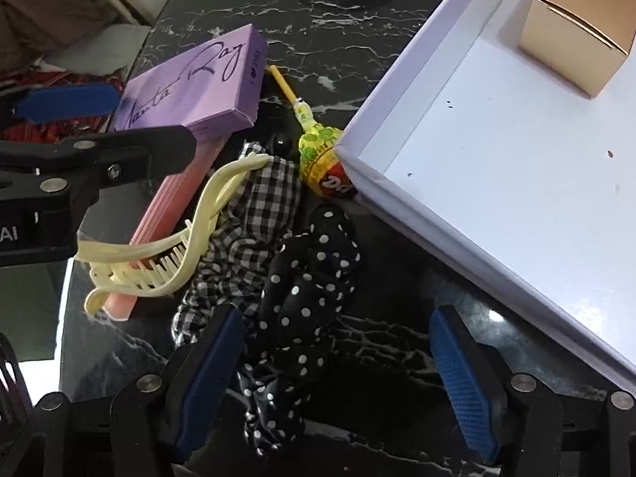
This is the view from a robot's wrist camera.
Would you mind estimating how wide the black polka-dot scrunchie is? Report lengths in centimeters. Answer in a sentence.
The real-world width of the black polka-dot scrunchie is close to 2.9 cm.
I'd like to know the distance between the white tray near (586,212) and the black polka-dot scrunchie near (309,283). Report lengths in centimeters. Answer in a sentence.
Between the white tray near (586,212) and the black polka-dot scrunchie near (309,283), the distance is 11.4 cm.
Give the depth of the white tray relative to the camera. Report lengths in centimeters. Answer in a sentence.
Measured from the camera, the white tray is 12.3 cm away.
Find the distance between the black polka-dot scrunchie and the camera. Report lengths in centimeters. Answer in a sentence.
The camera is separated from the black polka-dot scrunchie by 12.0 cm.
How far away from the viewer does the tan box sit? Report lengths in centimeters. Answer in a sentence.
The distance between the lens and the tan box is 9.9 cm.
